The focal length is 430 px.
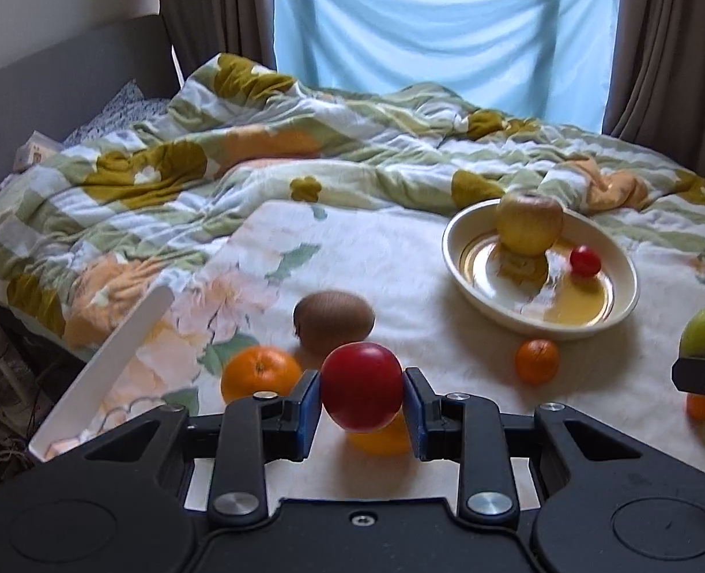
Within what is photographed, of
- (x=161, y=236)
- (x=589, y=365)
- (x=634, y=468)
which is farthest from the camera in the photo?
(x=161, y=236)

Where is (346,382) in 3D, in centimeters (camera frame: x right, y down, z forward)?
(-0.2, 3.1, 13.5)

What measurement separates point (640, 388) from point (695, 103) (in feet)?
4.52

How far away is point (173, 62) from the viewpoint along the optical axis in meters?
1.47

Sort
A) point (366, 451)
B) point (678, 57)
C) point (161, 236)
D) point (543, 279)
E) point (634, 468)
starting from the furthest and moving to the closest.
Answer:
point (678, 57) > point (161, 236) > point (543, 279) > point (366, 451) > point (634, 468)

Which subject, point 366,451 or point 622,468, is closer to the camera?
point 622,468

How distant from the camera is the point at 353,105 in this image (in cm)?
101.0

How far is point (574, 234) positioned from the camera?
0.43m

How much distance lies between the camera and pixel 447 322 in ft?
1.18

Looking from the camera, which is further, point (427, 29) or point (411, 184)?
point (427, 29)

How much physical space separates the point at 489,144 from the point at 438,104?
0.756 ft

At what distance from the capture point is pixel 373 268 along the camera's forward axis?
1.373 feet

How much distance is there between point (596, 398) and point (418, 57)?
4.863ft

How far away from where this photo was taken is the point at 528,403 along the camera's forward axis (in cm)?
29.5

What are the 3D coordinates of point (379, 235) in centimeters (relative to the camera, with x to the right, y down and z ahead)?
(2.9, -5.5, 46.1)

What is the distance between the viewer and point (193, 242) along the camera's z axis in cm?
78.6

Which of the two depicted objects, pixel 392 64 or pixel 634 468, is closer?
pixel 634 468

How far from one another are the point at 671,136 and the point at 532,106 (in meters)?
0.55

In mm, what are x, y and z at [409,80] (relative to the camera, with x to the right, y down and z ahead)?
(214, -782, 1496)

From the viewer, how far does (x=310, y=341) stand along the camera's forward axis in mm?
323

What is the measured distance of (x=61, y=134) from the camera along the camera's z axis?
3.377 feet

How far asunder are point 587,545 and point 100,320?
2.575ft

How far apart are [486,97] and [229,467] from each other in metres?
1.65
